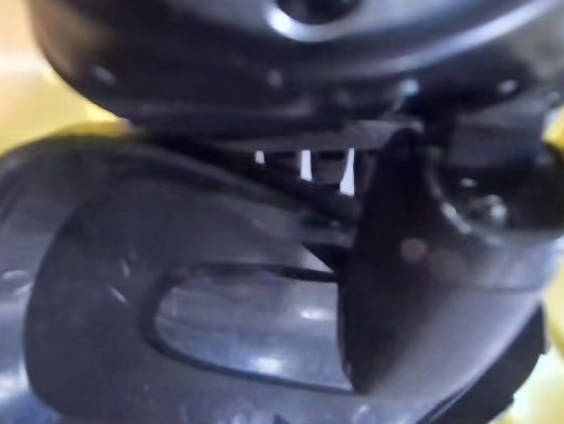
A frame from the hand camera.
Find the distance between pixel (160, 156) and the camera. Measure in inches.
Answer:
2.9 in
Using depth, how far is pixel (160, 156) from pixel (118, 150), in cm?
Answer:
1.0 cm
